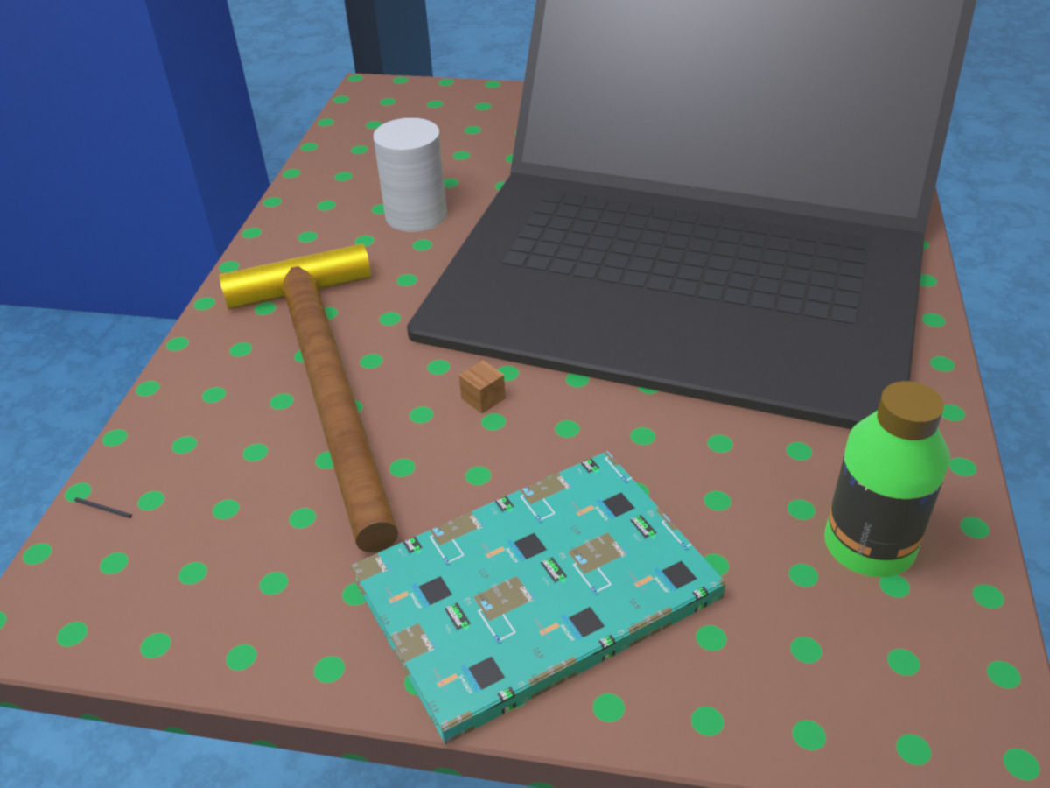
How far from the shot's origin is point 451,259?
0.807m

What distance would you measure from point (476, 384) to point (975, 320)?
1.421 meters

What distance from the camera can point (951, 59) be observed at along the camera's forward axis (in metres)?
0.771

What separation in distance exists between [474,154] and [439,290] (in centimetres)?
22.6

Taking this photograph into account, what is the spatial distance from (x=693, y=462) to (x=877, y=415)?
140 millimetres

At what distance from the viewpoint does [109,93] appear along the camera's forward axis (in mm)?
1579

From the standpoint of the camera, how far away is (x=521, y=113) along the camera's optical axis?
873 millimetres

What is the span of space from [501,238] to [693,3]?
9.77 inches

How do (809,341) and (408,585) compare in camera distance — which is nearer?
(408,585)

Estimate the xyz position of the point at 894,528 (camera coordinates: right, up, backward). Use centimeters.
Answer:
(19.5, -7.1, -53.5)

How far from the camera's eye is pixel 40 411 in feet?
5.609

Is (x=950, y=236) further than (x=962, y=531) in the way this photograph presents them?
Yes

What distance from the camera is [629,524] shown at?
580 millimetres

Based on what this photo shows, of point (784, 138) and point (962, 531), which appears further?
point (784, 138)

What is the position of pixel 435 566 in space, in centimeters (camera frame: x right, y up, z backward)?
(-5.0, -9.6, -56.2)

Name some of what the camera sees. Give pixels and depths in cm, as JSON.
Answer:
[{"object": "block", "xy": [482, 386], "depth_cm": 66.1}, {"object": "cylinder", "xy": [410, 173], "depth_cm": 80.3}]

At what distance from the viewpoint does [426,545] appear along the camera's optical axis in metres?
0.574

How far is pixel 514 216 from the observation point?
82.8cm
